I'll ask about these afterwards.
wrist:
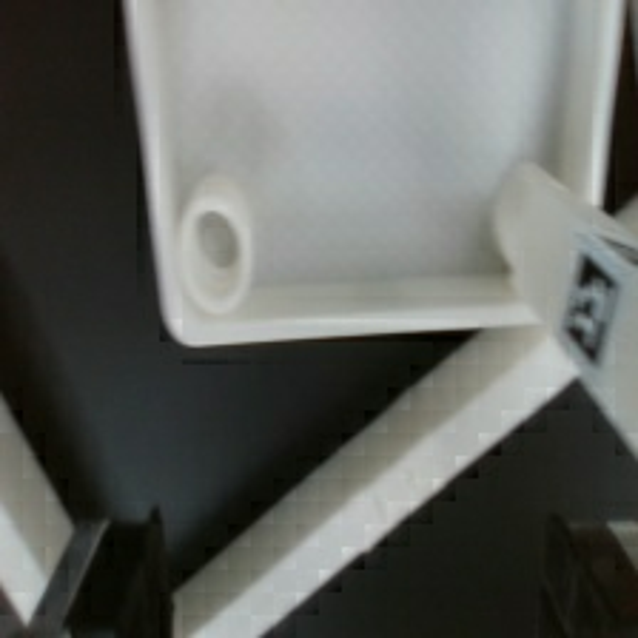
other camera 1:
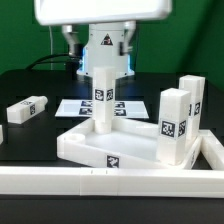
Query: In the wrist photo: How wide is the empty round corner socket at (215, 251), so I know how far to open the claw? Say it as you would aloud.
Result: Three centimetres
